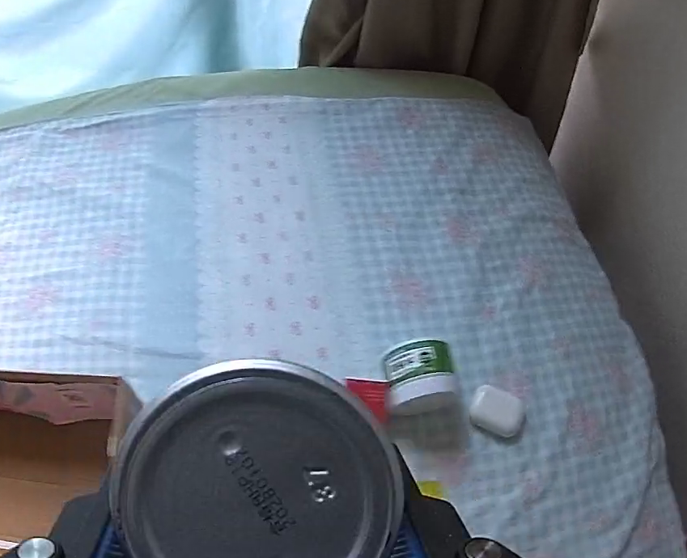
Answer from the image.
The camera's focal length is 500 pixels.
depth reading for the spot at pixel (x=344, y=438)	82 mm
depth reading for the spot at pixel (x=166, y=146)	657 mm
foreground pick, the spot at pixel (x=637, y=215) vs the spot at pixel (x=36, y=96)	The spot at pixel (x=637, y=215)
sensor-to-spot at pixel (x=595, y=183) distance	808 mm
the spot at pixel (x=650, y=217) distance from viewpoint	676 mm
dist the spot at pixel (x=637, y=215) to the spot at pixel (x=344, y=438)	806 mm
